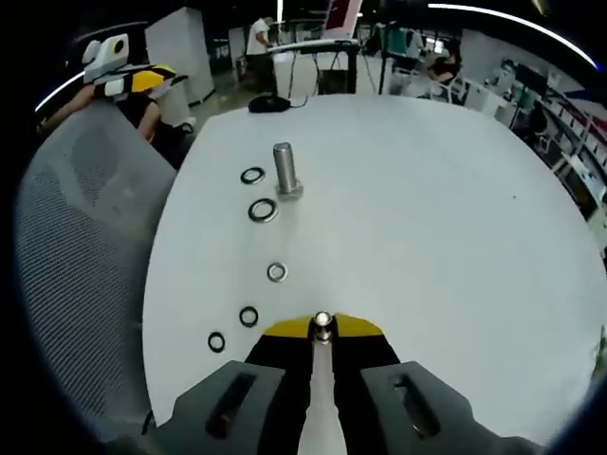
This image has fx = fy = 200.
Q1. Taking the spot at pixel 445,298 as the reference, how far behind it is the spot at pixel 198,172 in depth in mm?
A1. ~133 mm.

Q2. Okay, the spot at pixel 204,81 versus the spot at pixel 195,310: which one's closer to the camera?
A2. The spot at pixel 195,310.

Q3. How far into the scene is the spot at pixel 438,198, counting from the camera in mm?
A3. ~232 mm.

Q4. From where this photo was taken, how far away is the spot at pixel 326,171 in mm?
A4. ~268 mm.

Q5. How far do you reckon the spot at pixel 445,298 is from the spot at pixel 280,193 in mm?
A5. ~210 mm.

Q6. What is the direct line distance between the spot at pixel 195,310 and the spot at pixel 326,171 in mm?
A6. ~233 mm.

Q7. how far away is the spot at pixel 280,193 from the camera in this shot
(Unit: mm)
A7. ~229 mm.

